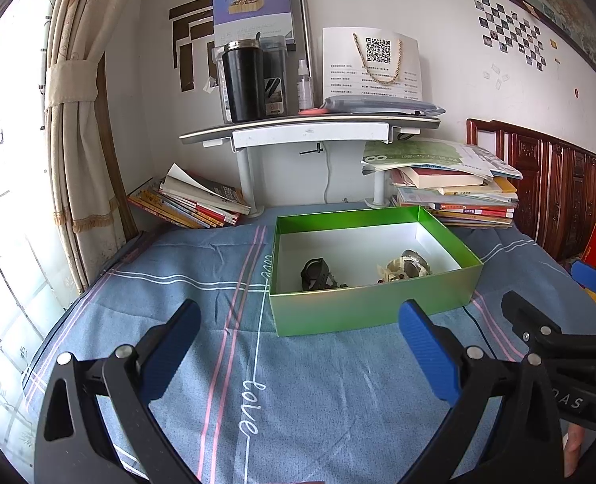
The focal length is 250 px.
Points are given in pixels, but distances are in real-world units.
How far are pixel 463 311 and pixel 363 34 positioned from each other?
1.817 feet

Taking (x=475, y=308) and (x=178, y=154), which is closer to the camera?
(x=475, y=308)

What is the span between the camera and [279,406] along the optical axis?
20.7 centimetres

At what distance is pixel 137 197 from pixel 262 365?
52.8 cm

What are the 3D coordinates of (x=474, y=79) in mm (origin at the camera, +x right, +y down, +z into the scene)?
(553, -499, 483)

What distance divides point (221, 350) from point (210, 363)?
0.025 m

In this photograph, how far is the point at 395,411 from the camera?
185mm

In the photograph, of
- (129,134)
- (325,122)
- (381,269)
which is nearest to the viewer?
(325,122)

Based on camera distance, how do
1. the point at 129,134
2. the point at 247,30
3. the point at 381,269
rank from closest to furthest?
the point at 381,269 → the point at 247,30 → the point at 129,134

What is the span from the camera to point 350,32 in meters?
0.368

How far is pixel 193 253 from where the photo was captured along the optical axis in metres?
0.480

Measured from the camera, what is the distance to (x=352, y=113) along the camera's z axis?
370 mm

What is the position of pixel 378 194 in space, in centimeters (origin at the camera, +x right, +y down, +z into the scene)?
(21.1, -12.3, 60.9)

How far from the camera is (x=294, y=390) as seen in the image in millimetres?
223

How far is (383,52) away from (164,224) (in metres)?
0.698

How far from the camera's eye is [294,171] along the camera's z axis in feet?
2.154

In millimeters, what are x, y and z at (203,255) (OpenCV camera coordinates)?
(-192, 29, 472)

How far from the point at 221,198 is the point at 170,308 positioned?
30.9 cm

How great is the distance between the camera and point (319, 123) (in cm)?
33.5

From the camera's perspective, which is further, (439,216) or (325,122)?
(439,216)

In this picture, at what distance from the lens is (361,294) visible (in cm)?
25.4

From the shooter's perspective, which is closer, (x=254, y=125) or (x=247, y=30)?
(x=254, y=125)

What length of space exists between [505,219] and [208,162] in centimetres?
79.6
